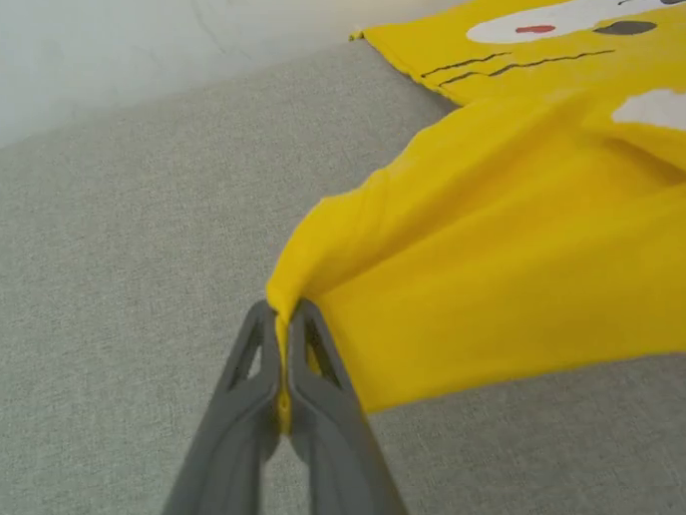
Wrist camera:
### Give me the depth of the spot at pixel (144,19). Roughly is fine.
Estimated at 44 cm.

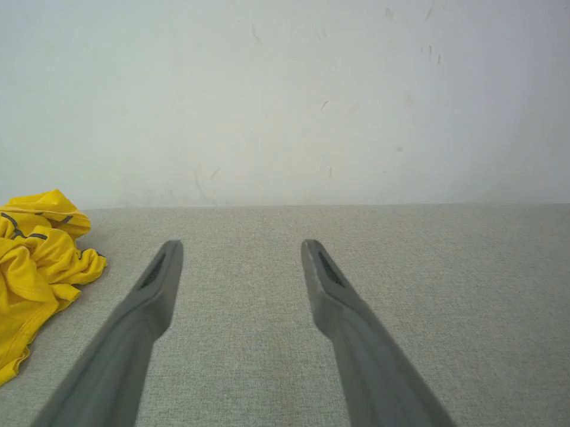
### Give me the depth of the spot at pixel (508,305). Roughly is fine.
Estimated at 29 cm.

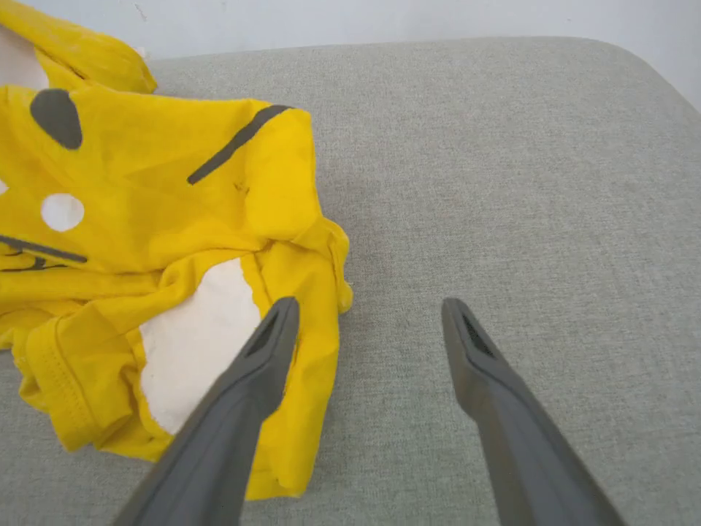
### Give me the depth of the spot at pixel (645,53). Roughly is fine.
Estimated at 50 cm.

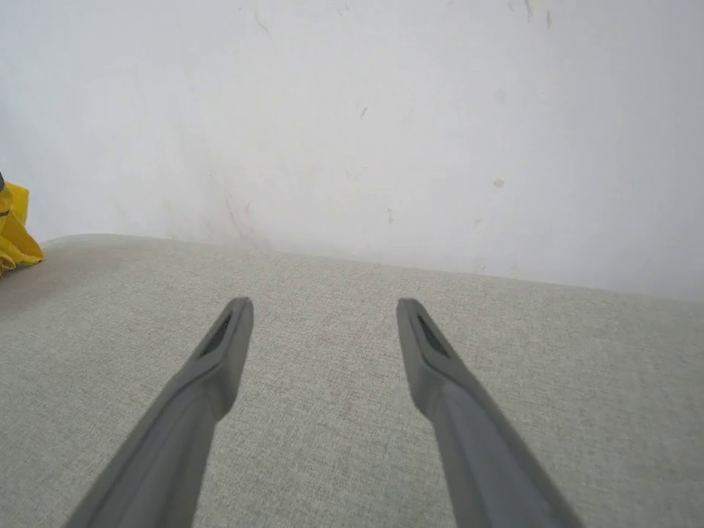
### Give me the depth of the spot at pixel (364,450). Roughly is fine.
Estimated at 17 cm.

